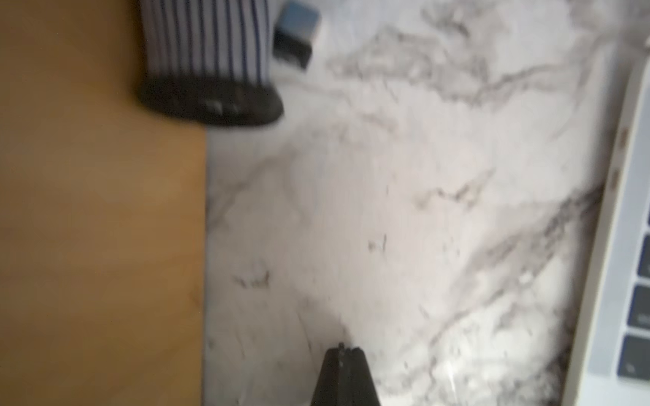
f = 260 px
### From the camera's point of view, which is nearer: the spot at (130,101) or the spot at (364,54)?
spot at (130,101)

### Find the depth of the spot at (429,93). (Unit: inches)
3.9

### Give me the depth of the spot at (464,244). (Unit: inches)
3.9

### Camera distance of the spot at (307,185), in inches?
3.9

